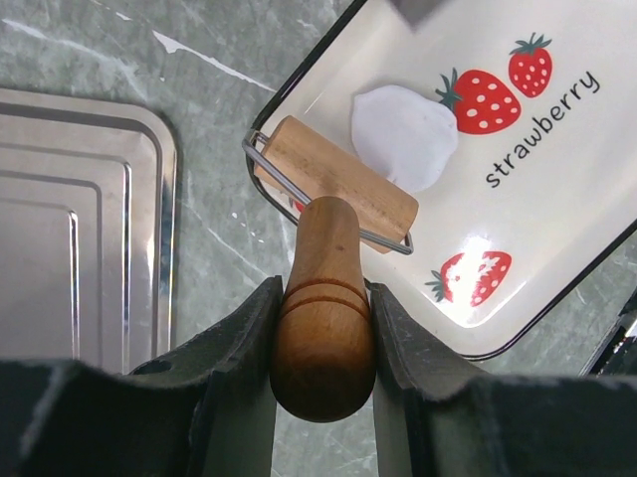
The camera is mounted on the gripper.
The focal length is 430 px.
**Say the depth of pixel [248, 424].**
1.7 inches

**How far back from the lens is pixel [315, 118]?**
12.9 inches

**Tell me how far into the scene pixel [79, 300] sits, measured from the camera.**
14.9 inches

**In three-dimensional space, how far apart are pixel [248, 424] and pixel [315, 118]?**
11.9 inches

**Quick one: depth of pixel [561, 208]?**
12.7 inches

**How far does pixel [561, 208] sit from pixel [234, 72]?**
10.8 inches

